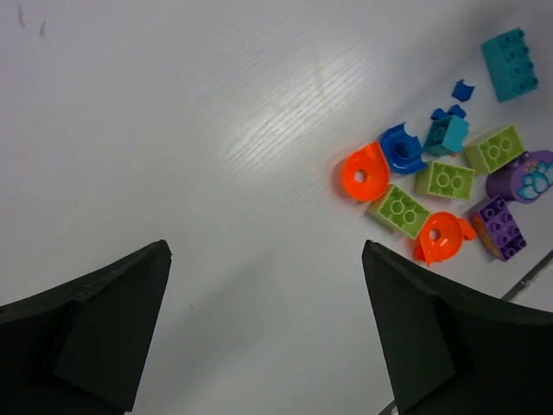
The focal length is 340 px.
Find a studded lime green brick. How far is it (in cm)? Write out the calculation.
Position in the image: (396, 209)
Endpoints: (388, 226), (410, 197)
Apparent size = √((410 − 388)² + (226 − 197)²) = 36 px
Real size ≈ 3.5 cm
Distance = focal length × real size ÷ apparent size = 340 × 3.5 ÷ 36 = 33.1 cm
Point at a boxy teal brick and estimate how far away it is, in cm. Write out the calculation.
Position in the image: (505, 52)
Endpoints: (500, 34), (520, 94)
Apparent size = √((520 − 500)² + (94 − 34)²) = 63 px
Real size ≈ 6.2 cm
Distance = focal length × real size ÷ apparent size = 340 × 6.2 ÷ 63 = 33.5 cm
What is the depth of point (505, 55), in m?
0.331
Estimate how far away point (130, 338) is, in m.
0.113
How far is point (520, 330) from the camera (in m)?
0.053
